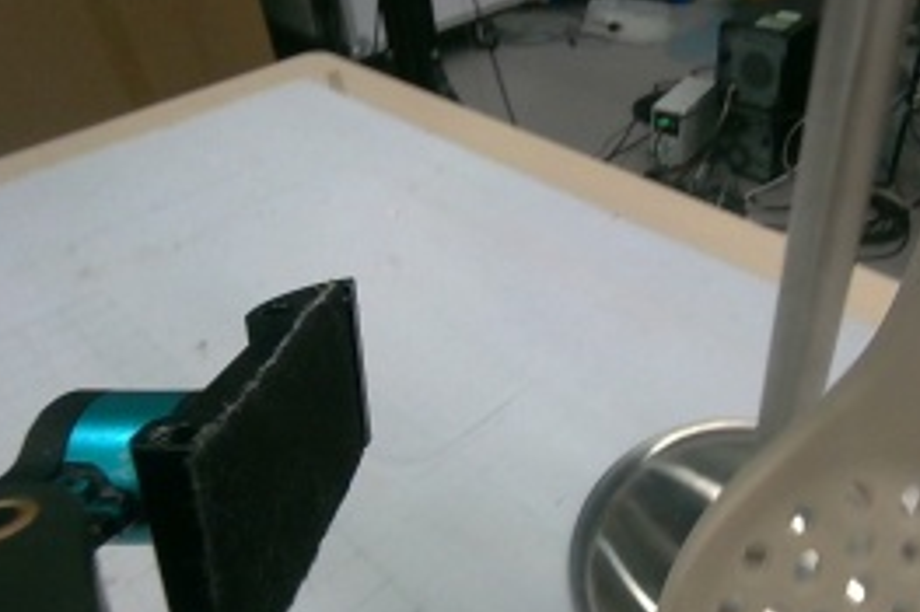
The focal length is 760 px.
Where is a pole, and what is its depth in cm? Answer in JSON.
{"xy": [837, 169], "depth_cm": 17.8}
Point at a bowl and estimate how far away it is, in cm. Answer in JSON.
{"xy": [638, 533], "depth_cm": 30.4}
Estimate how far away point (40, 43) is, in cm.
165.3
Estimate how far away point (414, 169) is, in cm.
56.5
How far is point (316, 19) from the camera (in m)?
2.029
